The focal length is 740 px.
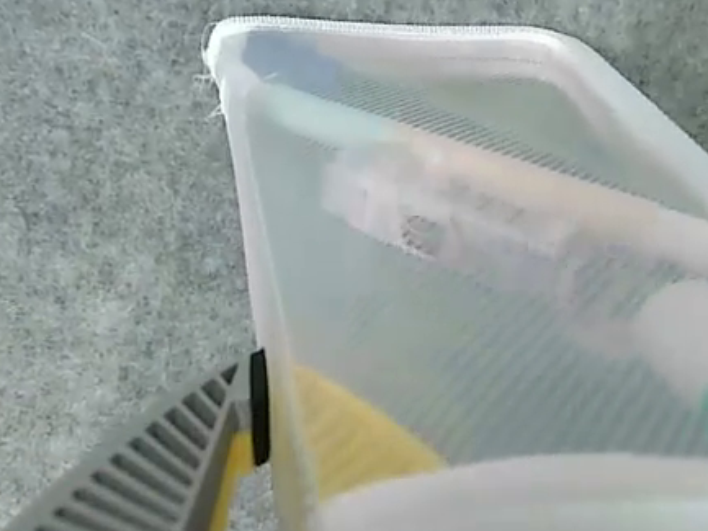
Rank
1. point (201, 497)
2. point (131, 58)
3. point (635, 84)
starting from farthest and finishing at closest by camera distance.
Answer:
point (635, 84) > point (131, 58) > point (201, 497)

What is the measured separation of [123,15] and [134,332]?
0.352 ft

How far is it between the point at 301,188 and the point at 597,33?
119 mm

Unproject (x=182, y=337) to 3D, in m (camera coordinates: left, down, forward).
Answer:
(0.061, 0.025, 0.259)

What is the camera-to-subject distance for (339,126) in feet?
0.784

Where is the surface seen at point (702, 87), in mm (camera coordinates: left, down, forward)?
(-121, -62, 269)

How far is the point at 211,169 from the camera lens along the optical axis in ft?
0.824

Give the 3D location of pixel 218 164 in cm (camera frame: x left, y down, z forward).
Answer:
(4.6, -3.5, 25.1)

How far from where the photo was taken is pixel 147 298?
0.838ft

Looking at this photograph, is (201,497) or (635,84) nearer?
(201,497)

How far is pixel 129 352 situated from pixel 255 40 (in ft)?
0.381

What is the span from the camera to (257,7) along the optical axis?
245 mm

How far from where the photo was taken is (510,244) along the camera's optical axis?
22.4 cm

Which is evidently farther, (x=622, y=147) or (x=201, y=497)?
(x=622, y=147)

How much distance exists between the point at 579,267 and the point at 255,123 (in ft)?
0.357

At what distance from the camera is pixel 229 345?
26.1 centimetres

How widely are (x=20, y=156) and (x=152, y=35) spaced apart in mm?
60

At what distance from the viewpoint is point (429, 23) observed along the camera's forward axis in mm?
253

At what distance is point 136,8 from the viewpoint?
24.0cm

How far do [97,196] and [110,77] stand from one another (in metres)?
0.040

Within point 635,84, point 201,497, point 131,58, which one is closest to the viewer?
point 201,497

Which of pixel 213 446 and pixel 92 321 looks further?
pixel 92 321

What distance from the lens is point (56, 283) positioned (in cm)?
25.0
